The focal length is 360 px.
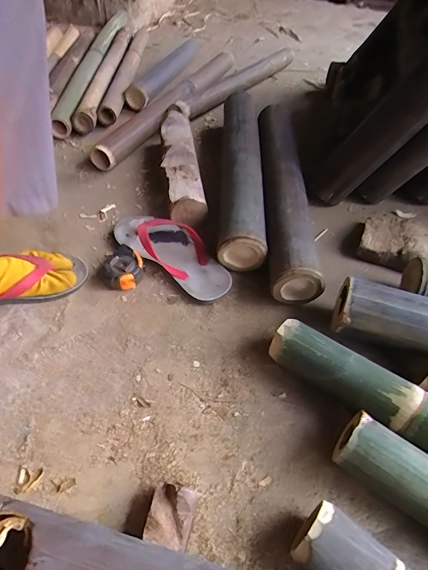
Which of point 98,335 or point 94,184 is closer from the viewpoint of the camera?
point 98,335

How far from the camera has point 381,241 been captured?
0.579m

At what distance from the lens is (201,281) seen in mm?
569

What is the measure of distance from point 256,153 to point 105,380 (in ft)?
1.669

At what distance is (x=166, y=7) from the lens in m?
1.687

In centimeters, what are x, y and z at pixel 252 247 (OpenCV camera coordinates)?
(5.8, -5.7, 54.0)

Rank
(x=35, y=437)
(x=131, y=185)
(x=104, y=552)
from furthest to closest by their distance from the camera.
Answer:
(x=131, y=185) → (x=35, y=437) → (x=104, y=552)

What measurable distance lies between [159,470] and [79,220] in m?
0.463

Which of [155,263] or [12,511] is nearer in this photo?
[12,511]

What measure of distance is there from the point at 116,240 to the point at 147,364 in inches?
9.71

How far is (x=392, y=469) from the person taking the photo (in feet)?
1.144

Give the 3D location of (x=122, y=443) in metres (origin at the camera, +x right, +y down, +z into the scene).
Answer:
(-0.107, 0.186, 0.420)

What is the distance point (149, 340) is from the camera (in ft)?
1.675

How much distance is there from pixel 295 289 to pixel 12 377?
0.399 metres

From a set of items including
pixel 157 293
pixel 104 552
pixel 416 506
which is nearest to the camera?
pixel 104 552

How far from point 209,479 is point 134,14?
1714mm

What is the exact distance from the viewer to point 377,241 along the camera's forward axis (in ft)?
1.897

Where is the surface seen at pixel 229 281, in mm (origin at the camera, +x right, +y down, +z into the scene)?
(25, -6, 564)

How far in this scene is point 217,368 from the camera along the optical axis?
0.486 m

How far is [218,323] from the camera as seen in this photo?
1.737ft

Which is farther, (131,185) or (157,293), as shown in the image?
(131,185)

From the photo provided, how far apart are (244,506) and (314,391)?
0.154 meters

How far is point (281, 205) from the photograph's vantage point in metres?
0.600
